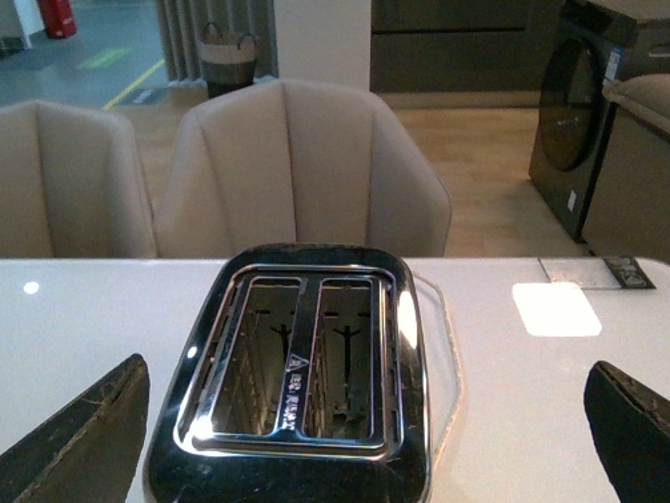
Report the depth value at the silver two-slot toaster near 296,399. Measure in cm.
=> ~30.1 centimetres
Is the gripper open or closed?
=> The gripper is open.
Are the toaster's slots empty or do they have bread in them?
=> The toaster's slots are empty.
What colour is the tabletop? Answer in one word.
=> White
Let me know the depth of point 200,133. Measure in cm.
=> ~85.6 centimetres
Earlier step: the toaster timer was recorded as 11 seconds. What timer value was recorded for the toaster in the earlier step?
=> The recorded timer value was 11 seconds.
